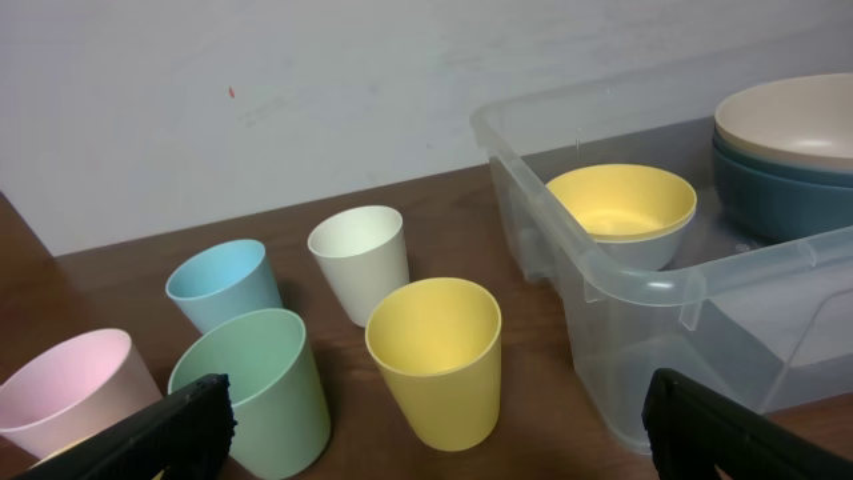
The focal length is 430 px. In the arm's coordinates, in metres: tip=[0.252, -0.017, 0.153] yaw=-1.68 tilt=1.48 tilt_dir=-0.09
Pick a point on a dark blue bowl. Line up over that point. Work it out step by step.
Dark blue bowl: at (780, 200)
Spot straight below the gripper: below the image
Gap right in the image ≈ 0.240 m
Gap up in the image ≈ 0.216 m
Image right, in the arm's axes = (cos(yaw), sin(yaw)) = (cos(-1.68), sin(-1.68)) = (-0.109, -0.994)
Image up, in the arm's axes = (-sin(yaw), cos(yaw)) = (0.994, -0.109)
Move = gap right * image right + gap up * image up = 0.240 * (-0.109, -0.994) + 0.216 * (0.994, -0.109) = (0.189, -0.262) m
Target = tip + move = (0.252, -0.017) + (0.189, -0.262) = (0.441, -0.279) m
Distance to move = sqrt(0.189^2 + (-0.262)^2) = 0.323 m
Lined up already (within 0.02 m)? 0.323 >= 0.02, so no
